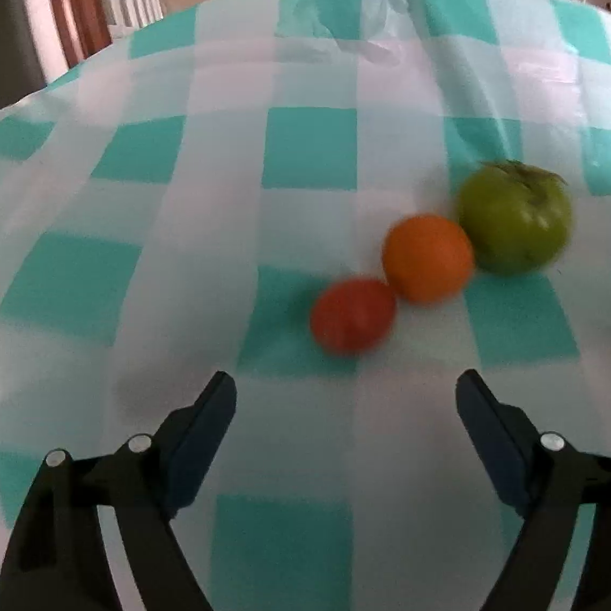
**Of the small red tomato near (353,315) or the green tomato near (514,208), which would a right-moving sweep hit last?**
the green tomato

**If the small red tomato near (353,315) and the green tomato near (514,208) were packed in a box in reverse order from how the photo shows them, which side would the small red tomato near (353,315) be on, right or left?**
right

